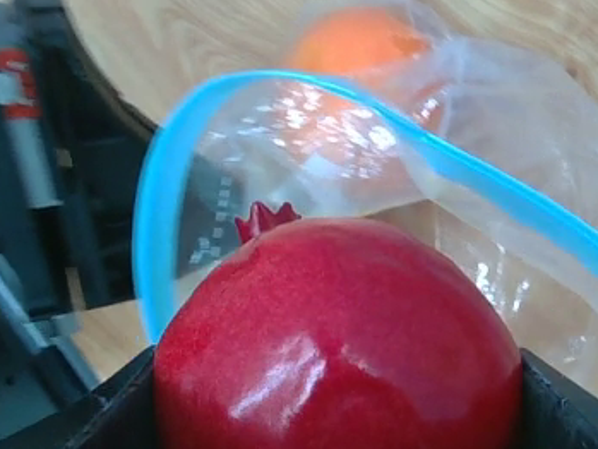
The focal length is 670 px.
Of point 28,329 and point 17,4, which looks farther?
point 28,329

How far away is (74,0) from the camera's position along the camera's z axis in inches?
16.10

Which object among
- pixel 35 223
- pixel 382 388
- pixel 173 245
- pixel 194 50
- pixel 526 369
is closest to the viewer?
pixel 382 388

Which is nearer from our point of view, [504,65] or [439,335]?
[439,335]

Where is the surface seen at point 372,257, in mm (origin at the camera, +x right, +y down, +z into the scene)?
(13, 6, 115)

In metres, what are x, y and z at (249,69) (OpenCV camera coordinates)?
(-0.025, -0.079, 0.352)

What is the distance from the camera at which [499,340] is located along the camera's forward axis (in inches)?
4.57

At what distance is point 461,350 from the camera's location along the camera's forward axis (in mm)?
109

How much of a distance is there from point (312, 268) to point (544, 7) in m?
0.227

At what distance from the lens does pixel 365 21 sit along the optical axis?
0.265 m

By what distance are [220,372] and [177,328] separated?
0.019 metres

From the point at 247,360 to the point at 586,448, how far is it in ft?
0.177

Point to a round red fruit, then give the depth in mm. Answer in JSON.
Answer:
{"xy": [338, 393], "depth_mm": 103}

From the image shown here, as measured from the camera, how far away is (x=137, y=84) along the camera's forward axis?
0.382m

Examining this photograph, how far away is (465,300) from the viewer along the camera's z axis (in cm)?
11.5

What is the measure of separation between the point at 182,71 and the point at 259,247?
26.6 cm

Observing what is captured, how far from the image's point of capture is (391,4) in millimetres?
302

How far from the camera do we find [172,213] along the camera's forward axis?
0.240 metres
